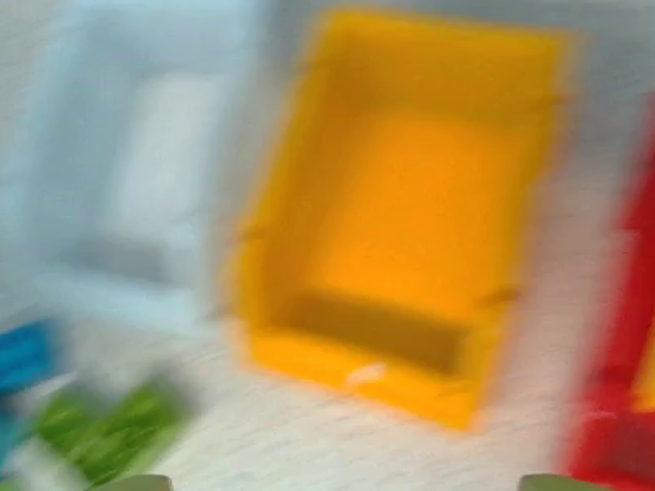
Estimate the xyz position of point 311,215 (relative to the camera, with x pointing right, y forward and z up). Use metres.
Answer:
(-0.008, 0.330, 0.015)

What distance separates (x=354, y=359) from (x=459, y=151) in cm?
13.7

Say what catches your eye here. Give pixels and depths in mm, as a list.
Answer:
- red bin (631, 414): 296 mm
- yellow bin (406, 197): 357 mm

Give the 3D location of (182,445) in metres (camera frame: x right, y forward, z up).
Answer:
(-0.080, 0.349, -0.110)

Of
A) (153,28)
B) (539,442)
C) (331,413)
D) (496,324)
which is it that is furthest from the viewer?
(153,28)

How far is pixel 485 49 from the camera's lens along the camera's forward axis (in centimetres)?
29.7

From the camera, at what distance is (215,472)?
0.339 meters

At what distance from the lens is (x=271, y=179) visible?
0.296m

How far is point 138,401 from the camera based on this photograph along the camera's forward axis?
34.1 centimetres

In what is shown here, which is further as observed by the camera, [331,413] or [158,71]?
[158,71]

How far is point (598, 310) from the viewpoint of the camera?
31.6 cm

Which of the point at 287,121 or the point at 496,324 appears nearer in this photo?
the point at 496,324

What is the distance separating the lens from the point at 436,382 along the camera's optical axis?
0.922 ft

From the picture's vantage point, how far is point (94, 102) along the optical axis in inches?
14.91

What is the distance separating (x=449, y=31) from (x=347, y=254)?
12.7 cm

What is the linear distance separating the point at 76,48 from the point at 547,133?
0.256m

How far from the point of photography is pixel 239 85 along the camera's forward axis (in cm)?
31.8

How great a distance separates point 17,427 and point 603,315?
1.094 feet
